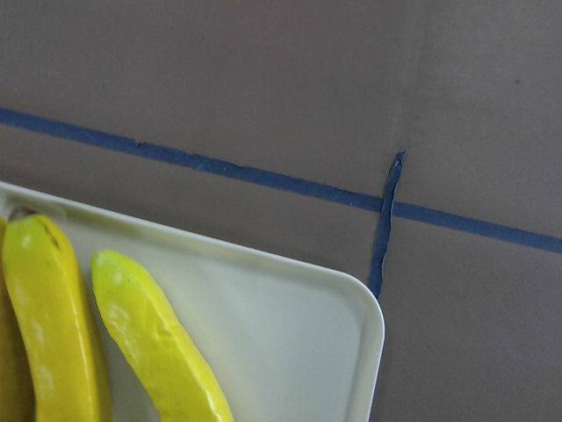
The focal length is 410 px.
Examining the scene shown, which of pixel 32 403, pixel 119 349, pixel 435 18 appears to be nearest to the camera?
pixel 32 403

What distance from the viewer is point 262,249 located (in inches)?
10.13

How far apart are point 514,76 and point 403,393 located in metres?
0.232

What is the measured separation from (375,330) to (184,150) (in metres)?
0.164

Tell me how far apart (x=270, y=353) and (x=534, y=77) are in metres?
0.267

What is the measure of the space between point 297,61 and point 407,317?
0.185 m

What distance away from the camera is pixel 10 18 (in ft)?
0.856

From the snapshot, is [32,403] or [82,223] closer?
[32,403]

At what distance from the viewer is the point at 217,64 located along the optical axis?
0.890 feet

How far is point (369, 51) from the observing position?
28.3cm

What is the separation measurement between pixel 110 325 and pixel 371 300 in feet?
0.491

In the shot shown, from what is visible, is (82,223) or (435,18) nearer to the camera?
(82,223)

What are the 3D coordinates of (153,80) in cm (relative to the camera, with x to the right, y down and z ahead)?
(-8.3, -8.6, 26.5)

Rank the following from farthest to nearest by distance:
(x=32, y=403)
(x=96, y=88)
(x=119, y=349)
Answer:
1. (x=96, y=88)
2. (x=119, y=349)
3. (x=32, y=403)

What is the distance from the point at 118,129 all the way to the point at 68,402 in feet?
0.516

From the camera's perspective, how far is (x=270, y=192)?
26.3 cm

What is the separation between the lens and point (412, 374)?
25.7 centimetres

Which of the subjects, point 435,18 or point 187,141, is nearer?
point 187,141

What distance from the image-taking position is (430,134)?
0.280m

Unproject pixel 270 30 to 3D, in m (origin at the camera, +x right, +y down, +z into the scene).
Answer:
(-0.008, -0.124, 0.278)

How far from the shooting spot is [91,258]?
229 mm

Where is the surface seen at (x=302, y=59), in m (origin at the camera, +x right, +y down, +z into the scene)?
(0.014, -0.105, 0.278)

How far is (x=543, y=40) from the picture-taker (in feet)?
0.982
